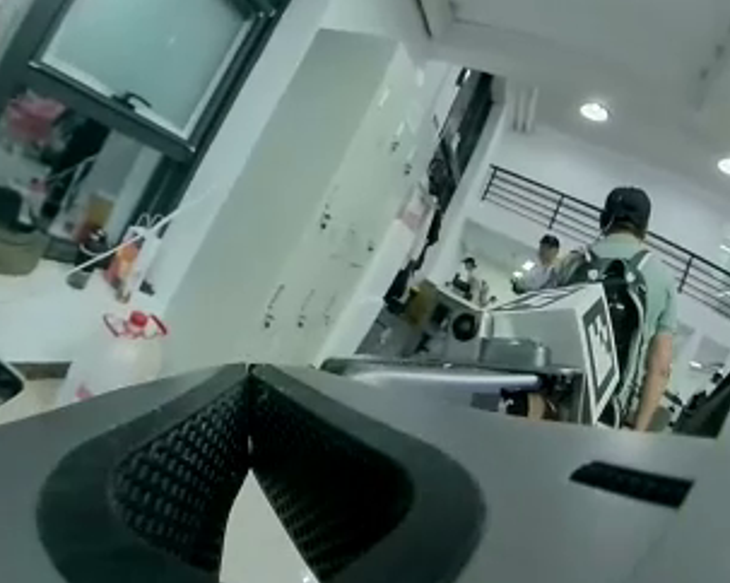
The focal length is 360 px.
<question>need distance pixel x=25, y=309 to pixel x=531, y=107
In metres, please. Round it. Format: JSON</question>
<answer>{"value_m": 8.6}</answer>
<question>How far off is pixel x=415, y=18 from whoever took this picture, in metres? Round it. Format: JSON</question>
<answer>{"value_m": 2.2}</answer>
<question>How far is pixel x=203, y=104 from me, looking through this camera, in metres? Round it. Format: JSON</question>
<answer>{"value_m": 1.4}</answer>
<question>Can you tell how far pixel x=458, y=208 is from the camera, in metres? Round it. Format: JSON</question>
<answer>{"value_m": 7.5}</answer>
<question>the depth at pixel x=531, y=107, in metres? Round it. Format: JSON</question>
<answer>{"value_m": 7.1}</answer>
